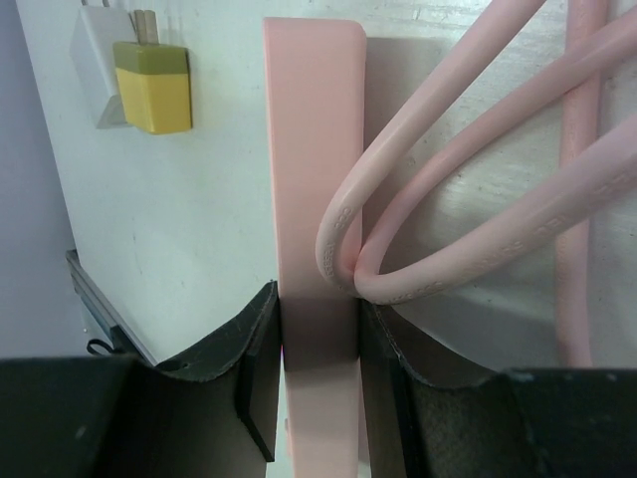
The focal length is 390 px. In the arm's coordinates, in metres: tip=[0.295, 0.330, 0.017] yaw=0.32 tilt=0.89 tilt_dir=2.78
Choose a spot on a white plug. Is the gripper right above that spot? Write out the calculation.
White plug: at (101, 25)
Where the gripper would land: (359, 274)
Offset right in the picture ≈ -0.186 m
Offset up in the picture ≈ 0.110 m
Picture right, in the arm's axes = (cos(yaw), sin(yaw)) = (cos(0.32), sin(0.32)) = (0.949, 0.315)
Picture up, in the arm's axes = (-sin(yaw), cos(yaw)) = (-0.315, 0.949)
Move = offset right × picture right + offset up × picture up = -0.186 × (0.949, 0.315) + 0.110 × (-0.315, 0.949) = (-0.211, 0.046) m
Target = tip + move = (0.295, 0.330) + (-0.211, 0.046) = (0.084, 0.376) m
Distance to move = √((-0.211)² + 0.046²) = 0.216 m
Lined up (within 0.02 m)? 0.216 ≥ 0.02, so no
